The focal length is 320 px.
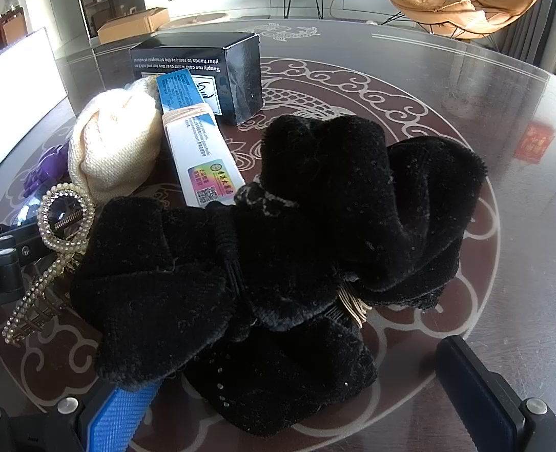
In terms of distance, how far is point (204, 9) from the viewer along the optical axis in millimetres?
2324

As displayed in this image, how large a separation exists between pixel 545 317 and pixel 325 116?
18.5 centimetres

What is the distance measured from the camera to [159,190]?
171 mm

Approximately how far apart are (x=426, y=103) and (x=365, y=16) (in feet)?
8.531

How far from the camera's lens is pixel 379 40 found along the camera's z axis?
0.340 m

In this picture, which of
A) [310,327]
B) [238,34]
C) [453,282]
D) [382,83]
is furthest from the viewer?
[382,83]

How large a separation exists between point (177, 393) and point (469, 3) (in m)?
1.887

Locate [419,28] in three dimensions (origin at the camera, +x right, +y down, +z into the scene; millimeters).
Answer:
(1019, -1501, 1838)

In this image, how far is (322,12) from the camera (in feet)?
7.133

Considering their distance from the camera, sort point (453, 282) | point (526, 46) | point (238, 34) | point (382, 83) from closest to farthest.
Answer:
1. point (453, 282)
2. point (238, 34)
3. point (382, 83)
4. point (526, 46)

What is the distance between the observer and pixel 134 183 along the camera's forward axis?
0.519 ft

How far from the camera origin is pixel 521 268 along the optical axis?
12.3 cm

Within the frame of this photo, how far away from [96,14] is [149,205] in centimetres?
383.9

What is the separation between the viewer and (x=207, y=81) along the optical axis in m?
0.184

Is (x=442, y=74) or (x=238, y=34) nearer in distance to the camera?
(x=238, y=34)

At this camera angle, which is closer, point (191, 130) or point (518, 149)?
point (191, 130)

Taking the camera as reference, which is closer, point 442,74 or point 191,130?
point 191,130

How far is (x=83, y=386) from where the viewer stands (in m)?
0.101

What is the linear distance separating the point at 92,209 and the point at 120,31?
303.6cm

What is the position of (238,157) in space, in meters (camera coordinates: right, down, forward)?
(-0.024, -0.041, 0.184)

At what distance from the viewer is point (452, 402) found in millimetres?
83

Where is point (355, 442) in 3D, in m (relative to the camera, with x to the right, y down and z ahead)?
(0.025, 0.073, 0.086)

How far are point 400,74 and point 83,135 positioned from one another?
0.274 m
